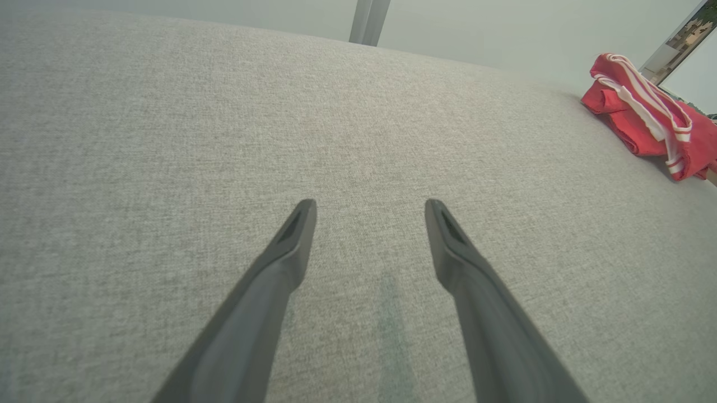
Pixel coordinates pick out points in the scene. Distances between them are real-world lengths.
Please give distance of the spot at pixel column 472, row 225 from the spot at pixel column 206, row 304.
approximately 14.4 cm
Determine whether the spot at pixel column 389, row 16 or the spot at pixel column 543, row 186 is closer to the camera.
the spot at pixel column 543, row 186
How much more remote from the camera is the spot at pixel column 452, row 209 than the spot at pixel column 206, row 304?
approximately 6.6 cm
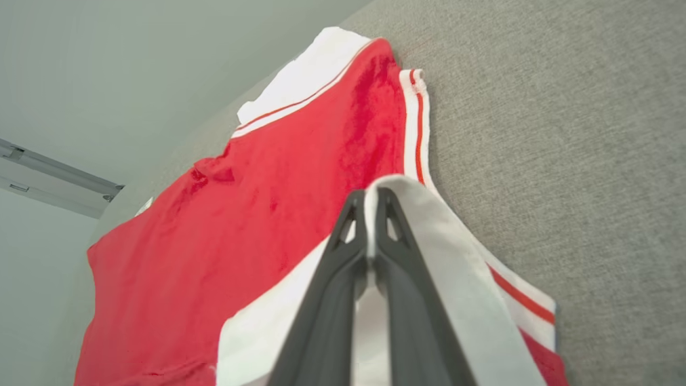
Please give distance of the spot at pixel column 108, row 230 from the spot at pixel column 676, row 236.
approximately 60.8 cm
Determine whether the spot at pixel column 676, row 236 or the spot at pixel column 238, row 214 is closer to the camera.
the spot at pixel column 676, row 236
How much more remote from the camera is the spot at pixel column 130, row 199 than the spot at pixel column 661, row 364?
approximately 39.5 cm
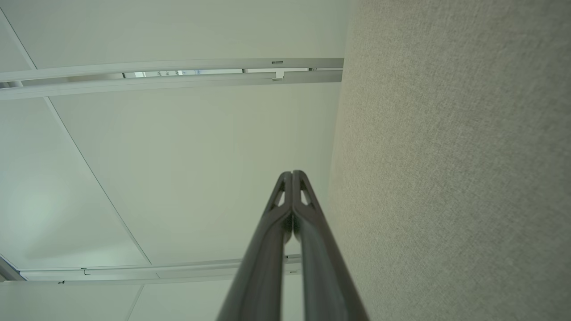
Please give distance of the spot at pixel column 100, row 239 from the spot at pixel column 157, row 45.
approximately 97.4 cm
Determine whether the spot at pixel column 517, row 223 or the spot at pixel column 150, row 271 is closer to the camera.
the spot at pixel column 517, row 223
How much more remote from the camera is the spot at pixel column 101, row 254 than the spot at pixel column 157, row 45?
approximately 44.1 cm
